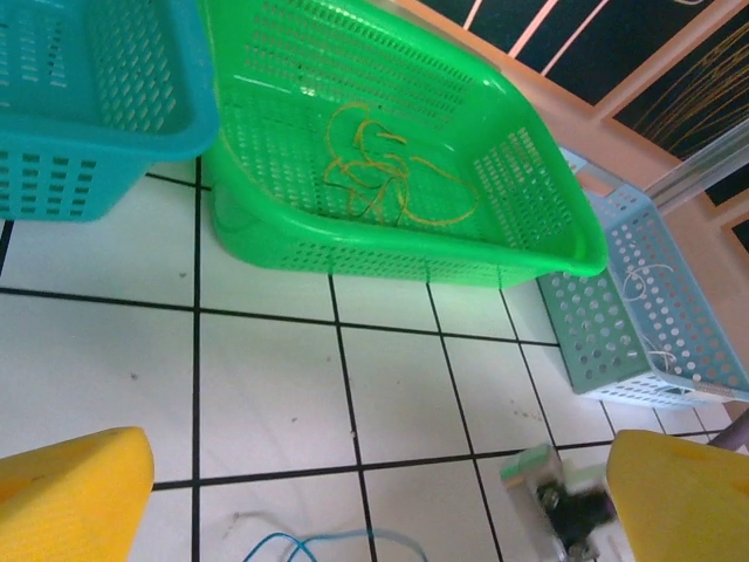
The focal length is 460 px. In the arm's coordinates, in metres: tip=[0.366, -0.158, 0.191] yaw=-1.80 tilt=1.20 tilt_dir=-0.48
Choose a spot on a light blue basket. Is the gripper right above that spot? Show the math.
Light blue basket: at (633, 330)
Going straight down, the gripper lands at: (164, 559)
Offset right in the image ≈ 0.328 m
Offset up in the image ≈ 0.187 m
Image right, in the arm's axes = (cos(yaw), sin(yaw)) = (cos(-1.80), sin(-1.80)) = (-0.227, -0.974)
Image up, in the arm's axes = (-sin(yaw), cos(yaw)) = (0.974, -0.227)
Move = offset right × image right + offset up × image up = 0.328 × (-0.227, -0.974) + 0.187 × (0.974, -0.227) = (0.108, -0.362) m
New position = tip + move = (0.366, -0.158) + (0.108, -0.362) = (0.474, -0.520) m
Length of the move = √(0.108² + (-0.362)²) = 0.378 m
Lined up (within 0.02 m)? 0.378 ≥ 0.02, so no
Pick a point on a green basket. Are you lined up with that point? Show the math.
Green basket: at (295, 59)
Going straight down, the gripper lands at: (164, 559)
Offset right in the image ≈ -0.002 m
Offset up in the image ≈ 0.380 m
Image right, in the arm's axes = (cos(yaw), sin(yaw)) = (cos(-1.80), sin(-1.80)) = (-0.227, -0.974)
Image up, in the arm's axes = (-sin(yaw), cos(yaw)) = (0.974, -0.227)
Move = offset right × image right + offset up × image up = -0.002 × (-0.227, -0.974) + 0.380 × (0.974, -0.227) = (0.371, -0.084) m
New position = tip + move = (0.366, -0.158) + (0.371, -0.084) = (0.737, -0.242) m
Length of the move = √(0.371² + (-0.084)²) = 0.380 m
Lined up (within 0.02 m)? 0.380 ≥ 0.02, so no
